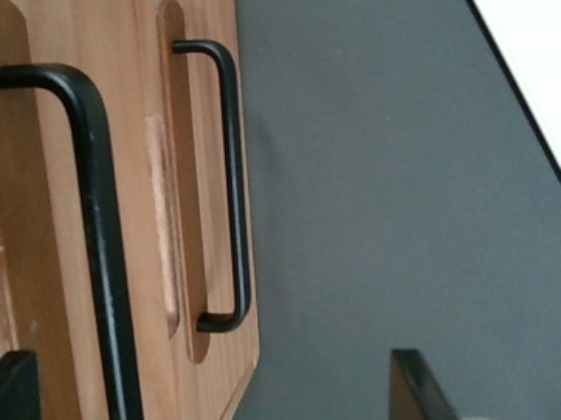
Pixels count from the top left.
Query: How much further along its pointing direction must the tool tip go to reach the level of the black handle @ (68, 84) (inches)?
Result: 1.2
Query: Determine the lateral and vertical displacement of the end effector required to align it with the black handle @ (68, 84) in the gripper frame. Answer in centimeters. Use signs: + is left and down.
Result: [4.2, -7.1]
